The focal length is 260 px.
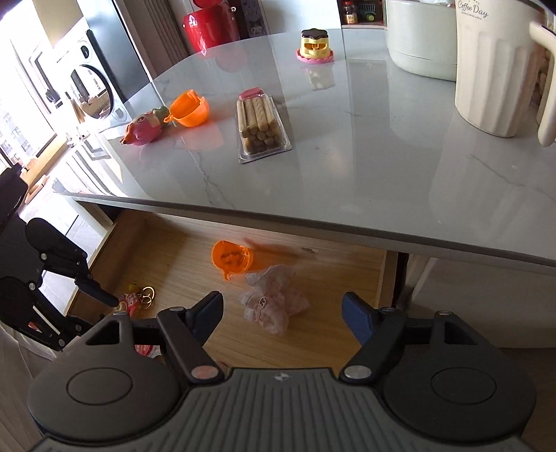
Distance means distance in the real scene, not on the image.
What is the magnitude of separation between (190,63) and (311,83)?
432 mm

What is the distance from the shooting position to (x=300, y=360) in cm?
25.7

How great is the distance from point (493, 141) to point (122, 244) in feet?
1.675

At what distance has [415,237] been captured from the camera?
132 millimetres

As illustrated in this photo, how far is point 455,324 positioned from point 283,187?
134 millimetres

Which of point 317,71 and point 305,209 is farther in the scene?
point 317,71

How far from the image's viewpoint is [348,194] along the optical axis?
158mm

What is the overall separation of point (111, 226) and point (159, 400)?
0.410 metres

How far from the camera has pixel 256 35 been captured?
1327mm

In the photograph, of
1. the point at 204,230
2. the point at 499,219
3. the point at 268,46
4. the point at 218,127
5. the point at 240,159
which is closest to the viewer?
the point at 499,219

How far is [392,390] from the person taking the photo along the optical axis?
0.156 feet

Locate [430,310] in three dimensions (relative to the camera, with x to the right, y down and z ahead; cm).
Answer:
(13.8, 7.0, 20.7)

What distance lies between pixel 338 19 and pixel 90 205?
1.448 meters

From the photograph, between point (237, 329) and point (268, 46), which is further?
point (268, 46)

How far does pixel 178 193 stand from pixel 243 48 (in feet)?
1.532

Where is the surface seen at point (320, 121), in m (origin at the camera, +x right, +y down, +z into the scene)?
(0.034, -0.101, 0.212)

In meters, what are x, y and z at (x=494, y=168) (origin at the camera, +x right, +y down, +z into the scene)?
(0.162, -0.051, 0.143)

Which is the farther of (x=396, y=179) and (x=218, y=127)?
(x=218, y=127)

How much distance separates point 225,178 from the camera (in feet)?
0.634

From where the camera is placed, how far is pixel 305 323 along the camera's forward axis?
28.0 cm

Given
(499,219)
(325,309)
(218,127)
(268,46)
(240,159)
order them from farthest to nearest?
1. (268,46)
2. (325,309)
3. (218,127)
4. (240,159)
5. (499,219)

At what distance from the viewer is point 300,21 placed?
108.2 centimetres

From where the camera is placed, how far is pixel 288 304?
10.81 inches
